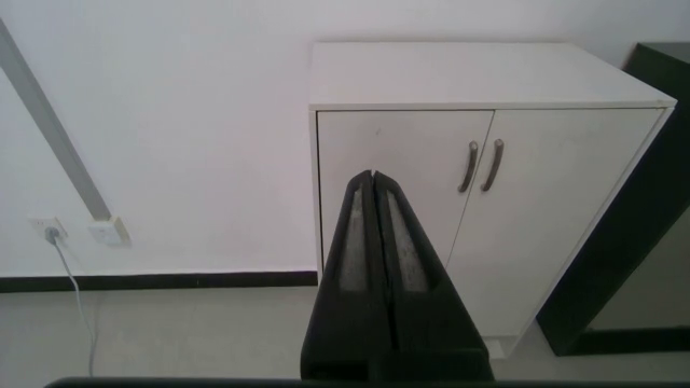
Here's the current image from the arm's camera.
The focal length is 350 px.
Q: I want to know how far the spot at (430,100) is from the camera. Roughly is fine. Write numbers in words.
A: forty-six centimetres
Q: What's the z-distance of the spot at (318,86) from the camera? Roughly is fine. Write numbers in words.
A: forty-eight centimetres
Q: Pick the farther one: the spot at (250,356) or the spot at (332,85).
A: the spot at (250,356)
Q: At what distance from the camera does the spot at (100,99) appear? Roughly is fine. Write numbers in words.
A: seventy-one centimetres
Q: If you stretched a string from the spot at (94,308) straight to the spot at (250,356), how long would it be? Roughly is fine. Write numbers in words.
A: fifty-one centimetres
